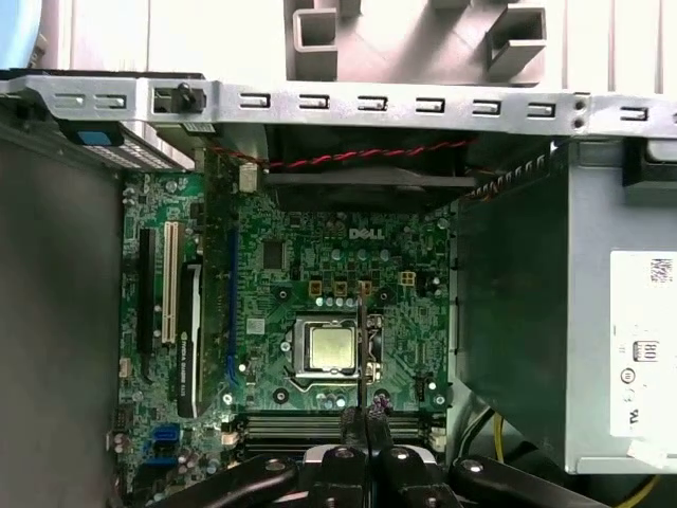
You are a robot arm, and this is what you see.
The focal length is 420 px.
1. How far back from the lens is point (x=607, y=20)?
~337 mm
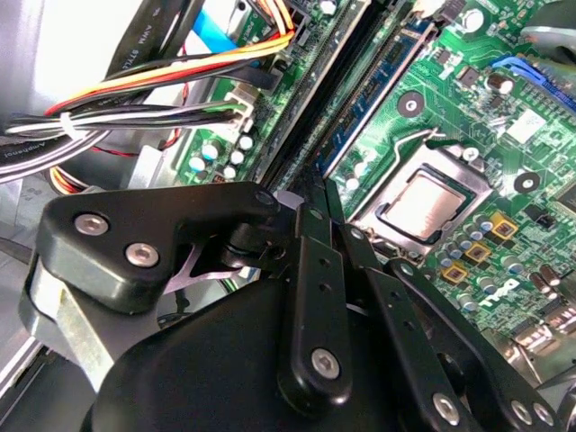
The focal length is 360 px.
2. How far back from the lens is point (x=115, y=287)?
~68 mm
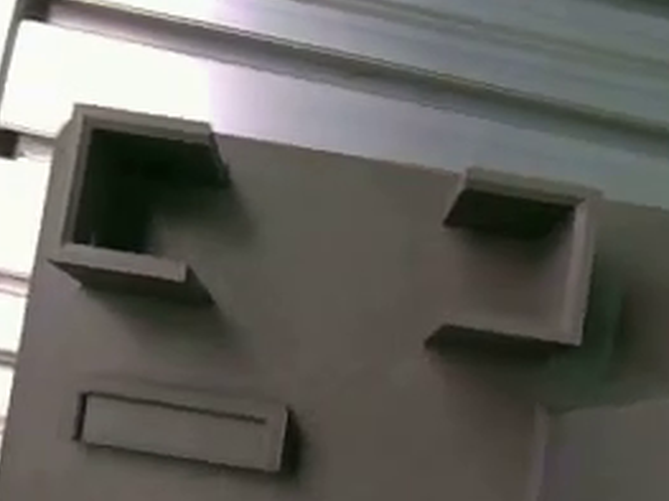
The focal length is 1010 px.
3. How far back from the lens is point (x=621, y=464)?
~183 mm
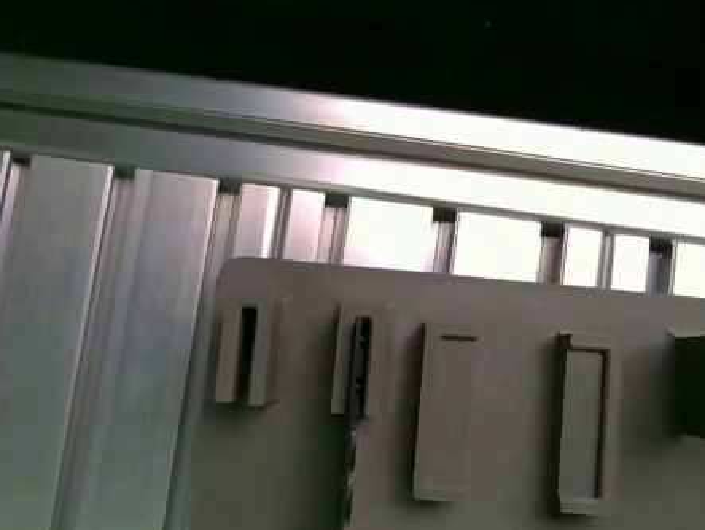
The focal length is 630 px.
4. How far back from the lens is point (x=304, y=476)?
~210 mm
